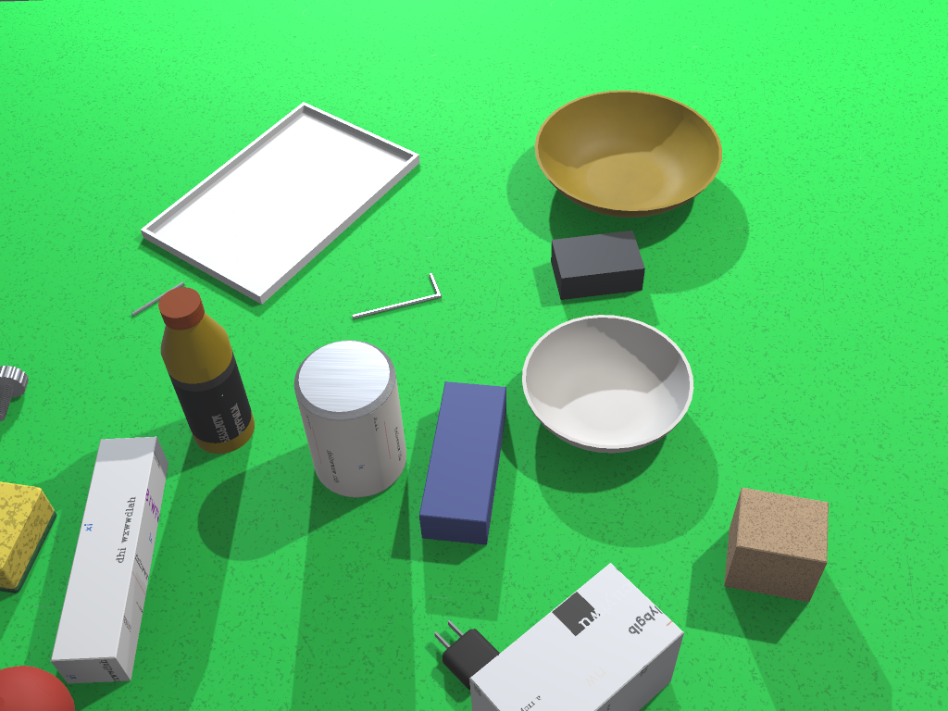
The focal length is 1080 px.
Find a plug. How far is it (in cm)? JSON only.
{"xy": [467, 654], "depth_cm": 74.5}
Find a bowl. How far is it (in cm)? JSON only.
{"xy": [607, 383], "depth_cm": 90.7}
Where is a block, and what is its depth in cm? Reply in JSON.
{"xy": [597, 265], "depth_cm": 96.2}
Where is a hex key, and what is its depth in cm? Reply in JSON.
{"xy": [404, 304], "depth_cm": 97.3}
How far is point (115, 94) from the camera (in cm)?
119.0
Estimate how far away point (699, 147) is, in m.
1.064
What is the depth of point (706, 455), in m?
0.863
